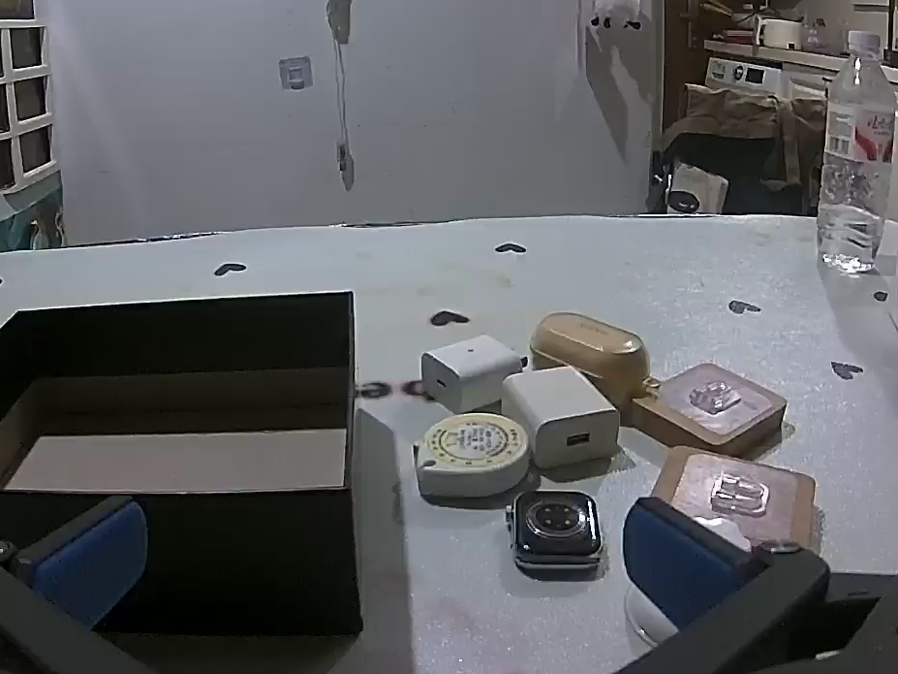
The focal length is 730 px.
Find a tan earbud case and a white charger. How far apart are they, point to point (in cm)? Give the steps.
Tan earbud case: at (591, 345), depth ≈ 38.5 cm
White charger: at (470, 371), depth ≈ 38.8 cm
Offset in the image plane ≈ 6.8 cm
Depth offset = 38.8 - 38.5 = 0.3 cm
Total distance = √(offset in the image plane² + depth offset²) = √(6.8² + 0.3²) = 6.8 cm
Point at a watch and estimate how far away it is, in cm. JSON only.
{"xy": [557, 529], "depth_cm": 28.4}
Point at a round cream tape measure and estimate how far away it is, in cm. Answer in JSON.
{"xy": [475, 452], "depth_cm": 33.3}
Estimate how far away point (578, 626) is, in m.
0.249
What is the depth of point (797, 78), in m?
2.298
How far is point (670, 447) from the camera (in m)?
0.352
